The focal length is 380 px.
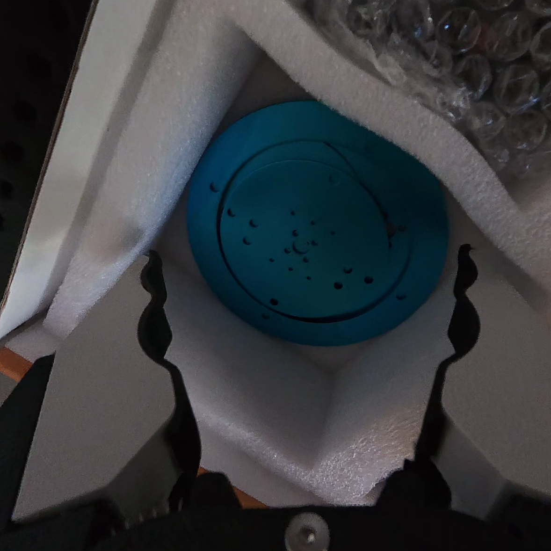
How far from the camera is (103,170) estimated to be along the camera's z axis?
11.4 cm

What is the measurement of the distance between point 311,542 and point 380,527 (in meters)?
0.010

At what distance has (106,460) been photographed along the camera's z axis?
6.7 centimetres

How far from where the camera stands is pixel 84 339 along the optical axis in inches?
3.70

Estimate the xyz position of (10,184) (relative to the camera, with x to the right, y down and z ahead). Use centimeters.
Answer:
(-12.3, -4.3, 19.2)

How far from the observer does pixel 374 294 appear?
7.04 inches

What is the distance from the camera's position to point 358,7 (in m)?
0.083

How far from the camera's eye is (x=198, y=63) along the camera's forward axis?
96 millimetres

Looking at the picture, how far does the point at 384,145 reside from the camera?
5.55 inches

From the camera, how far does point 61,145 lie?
0.327 feet

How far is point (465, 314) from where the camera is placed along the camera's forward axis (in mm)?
93

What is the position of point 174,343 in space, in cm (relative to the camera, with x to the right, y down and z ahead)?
(-4.4, 3.1, 17.7)

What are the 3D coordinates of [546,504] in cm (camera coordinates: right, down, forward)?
(4.1, 3.5, 5.3)
